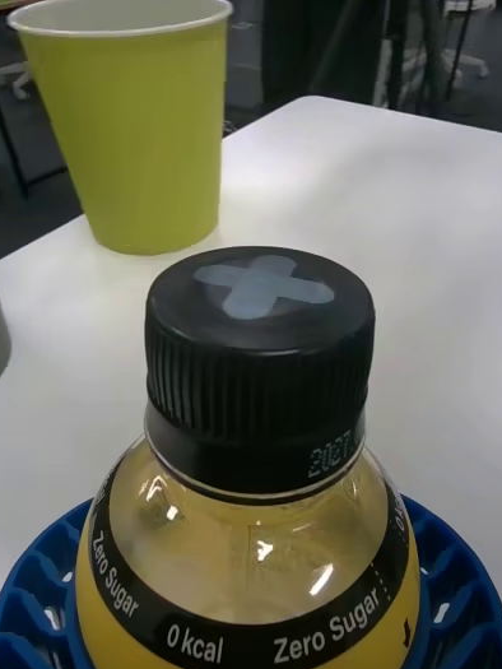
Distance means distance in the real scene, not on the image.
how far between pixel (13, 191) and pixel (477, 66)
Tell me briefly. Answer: Just about 10.3 feet.
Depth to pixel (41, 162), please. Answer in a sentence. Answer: The depth is 8.5 feet.
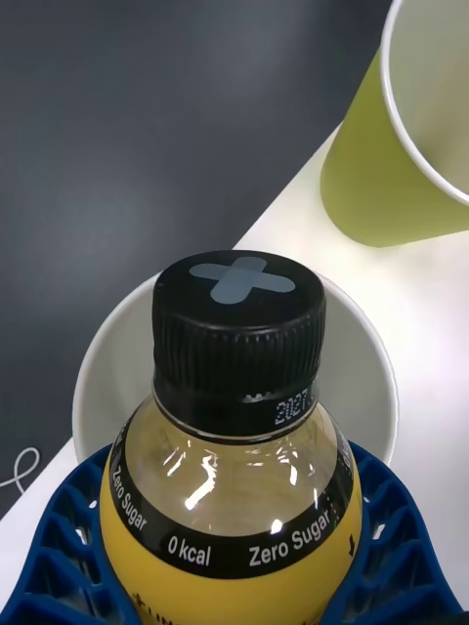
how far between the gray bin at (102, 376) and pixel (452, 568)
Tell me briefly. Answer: Just about 1.7 feet.
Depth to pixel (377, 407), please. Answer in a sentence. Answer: The depth is 0.9 feet.
